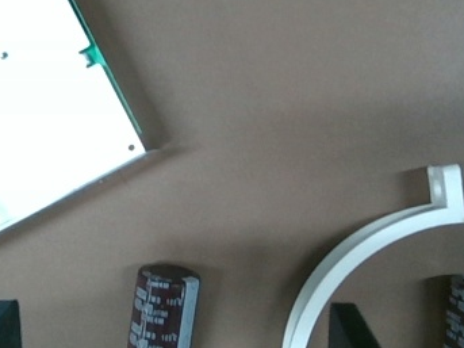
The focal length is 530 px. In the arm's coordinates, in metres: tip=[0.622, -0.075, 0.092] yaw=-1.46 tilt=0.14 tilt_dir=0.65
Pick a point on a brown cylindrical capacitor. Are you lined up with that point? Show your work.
Brown cylindrical capacitor: at (168, 289)
Where the gripper would land: (201, 262)
Gap right in the picture ≈ -0.013 m
Gap up in the picture ≈ -0.006 m
Picture right, in the arm's axes = (cos(yaw), sin(yaw)) = (cos(-1.46), sin(-1.46)) = (0.111, -0.994)
Picture up, in the arm's axes = (-sin(yaw), cos(yaw)) = (0.994, 0.111)
Move = gap right × picture right + gap up × picture up = -0.013 × (0.111, -0.994) + (-0.006) × (0.994, 0.111) = (-0.007, 0.012) m
Target = tip + move = (0.622, -0.075) + (-0.007, 0.012) = (0.615, -0.063) m
Length of the move = √((-0.007)² + 0.012²) = 0.014 m
Lined up (within 0.02 m)? 0.014 < 0.02, so yes
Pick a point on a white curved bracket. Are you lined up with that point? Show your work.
White curved bracket: at (444, 210)
Where the gripper would land: (201, 262)
Gap right in the picture ≈ 0.109 m
Gap up in the picture ≈ 0.028 m
Picture right, in the arm's axes = (cos(yaw), sin(yaw)) = (cos(-1.46), sin(-1.46)) = (0.111, -0.994)
Picture up, in the arm's axes = (-sin(yaw), cos(yaw)) = (0.994, 0.111)
Move = gap right × picture right + gap up × picture up = 0.109 × (0.111, -0.994) + 0.028 × (0.994, 0.111) = (0.040, -0.105) m
Target = tip + move = (0.622, -0.075) + (0.040, -0.105) = (0.662, -0.180) m
Length of the move = √(0.040² + (-0.105)²) = 0.112 m
Lined up (within 0.02 m)? 0.112 ≥ 0.02, so no
